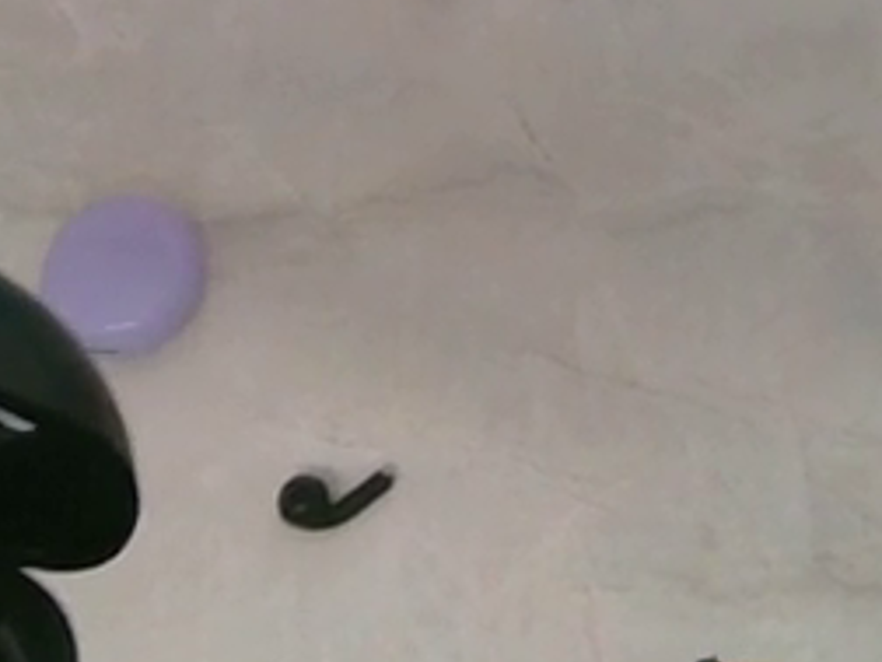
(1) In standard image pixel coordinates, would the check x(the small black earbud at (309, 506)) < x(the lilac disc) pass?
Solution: no
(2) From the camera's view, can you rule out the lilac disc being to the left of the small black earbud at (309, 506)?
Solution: no
